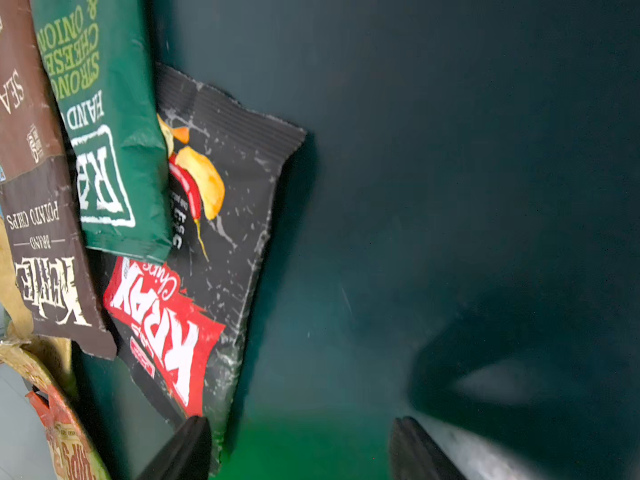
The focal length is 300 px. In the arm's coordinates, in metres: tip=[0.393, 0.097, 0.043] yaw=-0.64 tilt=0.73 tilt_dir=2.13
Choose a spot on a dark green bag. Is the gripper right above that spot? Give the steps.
Dark green bag: pixel (91, 34)
Going straight down, the gripper lands at: (346, 388)
Gap right in the picture ≈ -0.145 m
Gap up in the picture ≈ 0.144 m
Picture right, in the arm's axes = (cos(yaw), sin(yaw)) = (cos(-0.64), sin(-0.64)) = (0.802, -0.597)
Picture up, in the arm's axes = (-sin(yaw), cos(yaw)) = (0.597, 0.802)
Move = gap right · picture right + gap up · picture up = -0.145 · (0.802, -0.597) + 0.144 · (0.597, 0.802) = (-0.030, 0.202) m
Target = tip + move = (0.393, 0.097) + (-0.030, 0.202) = (0.363, 0.299) m
Distance to move = √((-0.030)² + 0.202²) = 0.204 m
Lined up (within 0.02 m)? 0.204 ≥ 0.02, so no
